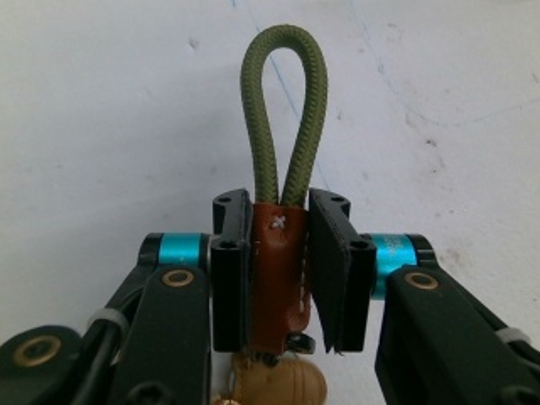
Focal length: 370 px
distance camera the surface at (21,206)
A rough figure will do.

Maybe 13 centimeters.

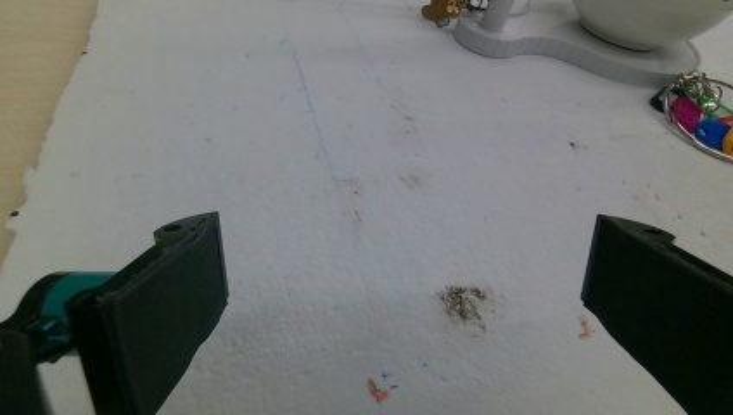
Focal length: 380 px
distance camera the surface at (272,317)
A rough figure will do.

Maybe 15 centimeters.

